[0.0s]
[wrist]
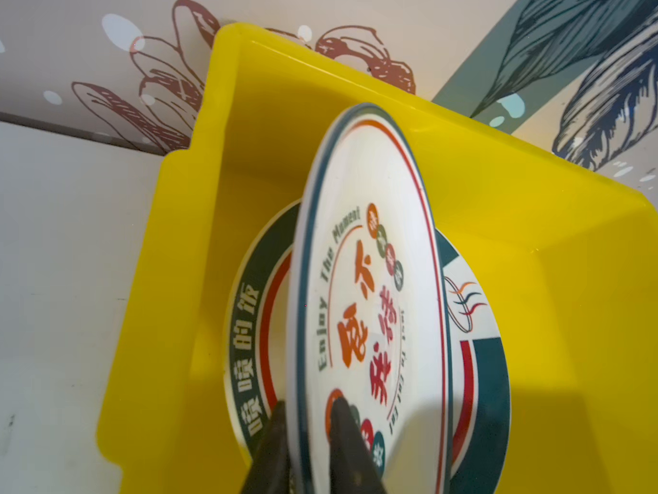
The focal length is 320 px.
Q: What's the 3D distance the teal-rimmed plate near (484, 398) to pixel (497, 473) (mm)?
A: Looks like 39 millimeters.
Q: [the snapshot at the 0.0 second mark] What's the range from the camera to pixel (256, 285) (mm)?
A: 173 millimeters or so.
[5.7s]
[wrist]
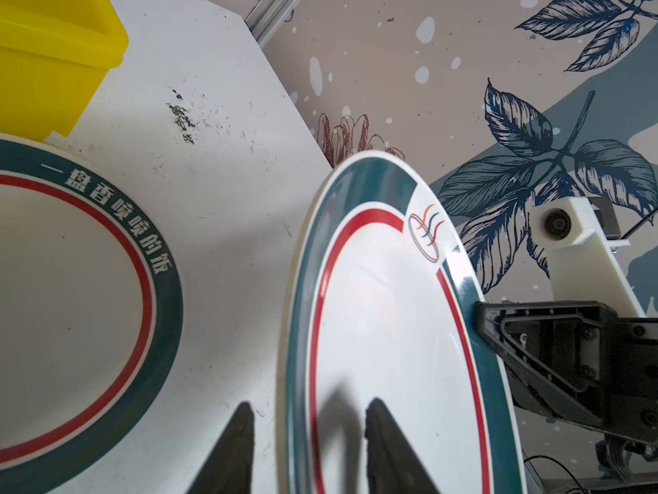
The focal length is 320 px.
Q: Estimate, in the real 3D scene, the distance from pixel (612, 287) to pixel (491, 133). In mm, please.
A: Estimated: 352 millimeters.
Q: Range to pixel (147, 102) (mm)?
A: The camera is 300 millimeters from pixel (147, 102).
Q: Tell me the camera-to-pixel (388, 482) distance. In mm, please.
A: That's 73 millimeters.
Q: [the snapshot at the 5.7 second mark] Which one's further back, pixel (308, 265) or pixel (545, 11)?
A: Pixel (545, 11) is further.
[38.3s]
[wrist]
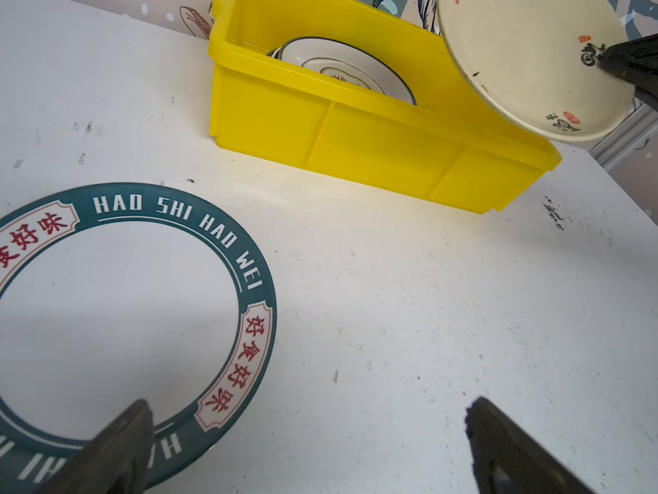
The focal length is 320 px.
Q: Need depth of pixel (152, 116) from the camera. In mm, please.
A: 302 millimeters or so.
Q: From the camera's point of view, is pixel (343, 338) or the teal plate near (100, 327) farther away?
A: Pixel (343, 338), it's more distant.
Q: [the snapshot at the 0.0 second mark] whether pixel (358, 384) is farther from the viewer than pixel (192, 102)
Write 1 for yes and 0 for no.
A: 0
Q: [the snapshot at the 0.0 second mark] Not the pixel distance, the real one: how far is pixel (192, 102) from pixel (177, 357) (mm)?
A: 166 millimeters or so.
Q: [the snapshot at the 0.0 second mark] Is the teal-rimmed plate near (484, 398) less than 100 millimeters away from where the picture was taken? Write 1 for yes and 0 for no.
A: 0
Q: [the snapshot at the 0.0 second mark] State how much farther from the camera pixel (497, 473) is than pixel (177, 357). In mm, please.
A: It's 115 millimeters farther away.
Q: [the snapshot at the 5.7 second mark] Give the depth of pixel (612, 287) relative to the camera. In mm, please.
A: It's 227 millimeters away.
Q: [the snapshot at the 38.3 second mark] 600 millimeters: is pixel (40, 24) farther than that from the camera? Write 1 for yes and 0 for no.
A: 0
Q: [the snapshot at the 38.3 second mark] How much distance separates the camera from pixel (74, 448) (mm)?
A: Roughly 151 millimeters from the viewpoint.
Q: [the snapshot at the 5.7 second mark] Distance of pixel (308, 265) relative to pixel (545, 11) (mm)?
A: roughly 557 millimeters
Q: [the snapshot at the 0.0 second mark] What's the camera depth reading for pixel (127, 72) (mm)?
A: Depth: 177 millimeters.
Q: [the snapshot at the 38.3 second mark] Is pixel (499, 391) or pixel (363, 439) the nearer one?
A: Pixel (363, 439) is closer.
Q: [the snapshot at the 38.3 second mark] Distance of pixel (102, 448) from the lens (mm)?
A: Pixel (102, 448) sits about 73 millimeters away.
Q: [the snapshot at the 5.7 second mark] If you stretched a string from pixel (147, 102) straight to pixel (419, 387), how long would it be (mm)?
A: About 326 millimeters.
